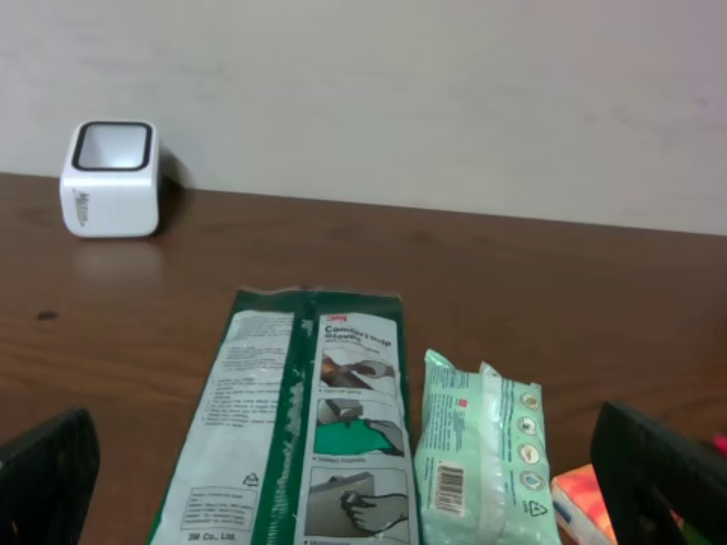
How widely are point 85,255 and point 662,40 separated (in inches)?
24.79

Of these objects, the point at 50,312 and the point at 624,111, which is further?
the point at 624,111

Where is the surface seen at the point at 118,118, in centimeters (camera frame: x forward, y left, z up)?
(55.7, 28.7, 18.0)

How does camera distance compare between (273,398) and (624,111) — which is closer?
(273,398)

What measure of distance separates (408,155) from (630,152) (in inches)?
10.38

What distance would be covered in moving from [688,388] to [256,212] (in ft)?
1.450

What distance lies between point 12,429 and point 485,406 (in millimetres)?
286

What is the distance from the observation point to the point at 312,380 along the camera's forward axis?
0.317m

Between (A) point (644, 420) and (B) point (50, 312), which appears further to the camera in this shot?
(B) point (50, 312)

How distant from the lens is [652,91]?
561 millimetres

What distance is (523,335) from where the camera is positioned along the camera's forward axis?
419 millimetres

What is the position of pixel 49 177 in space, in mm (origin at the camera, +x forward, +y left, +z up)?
(587, 391, 118)

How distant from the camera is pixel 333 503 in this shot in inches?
9.67

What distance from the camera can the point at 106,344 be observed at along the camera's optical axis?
1.148ft

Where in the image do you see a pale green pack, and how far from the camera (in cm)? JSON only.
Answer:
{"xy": [479, 445], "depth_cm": 28.8}

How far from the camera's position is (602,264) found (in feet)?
1.800

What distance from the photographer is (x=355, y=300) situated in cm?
41.1

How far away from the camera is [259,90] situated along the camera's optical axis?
0.547 m
